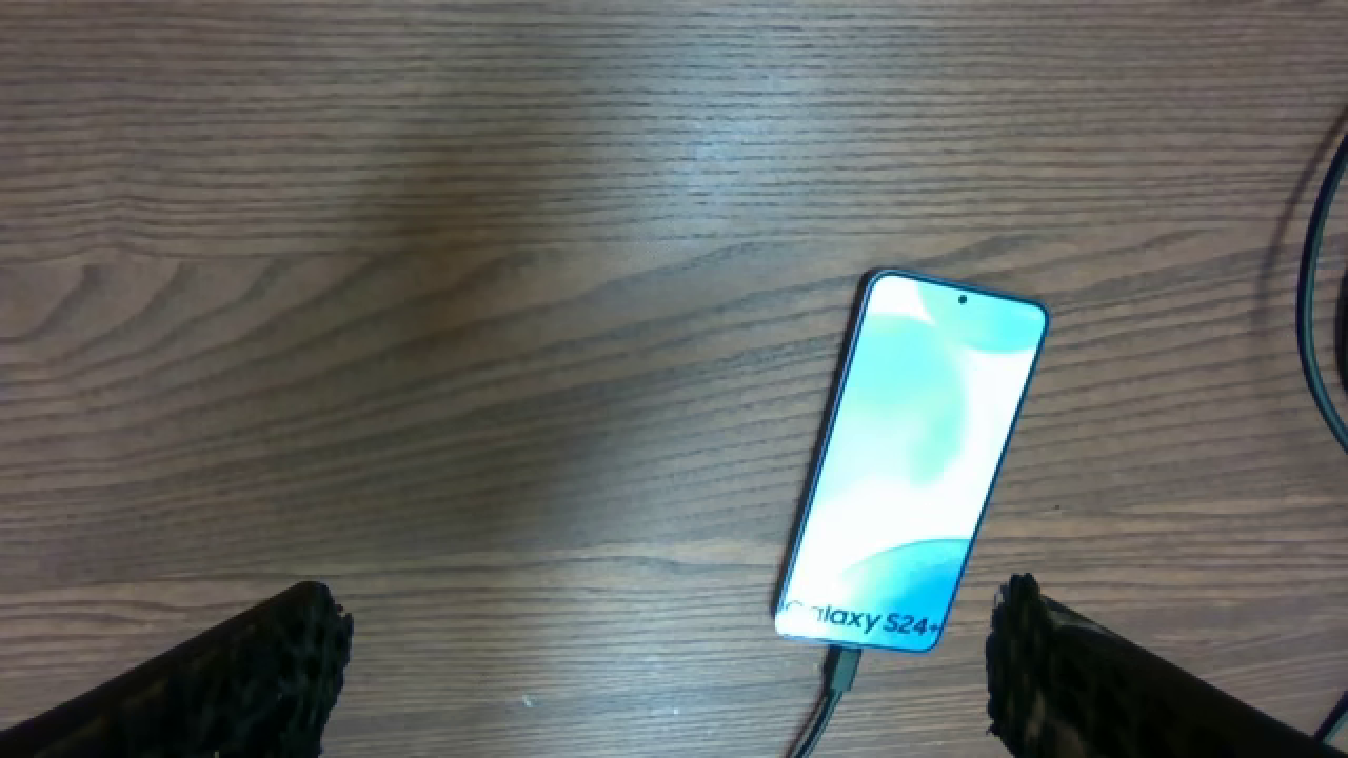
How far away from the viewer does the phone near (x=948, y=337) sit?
Roughly 26.1 centimeters.
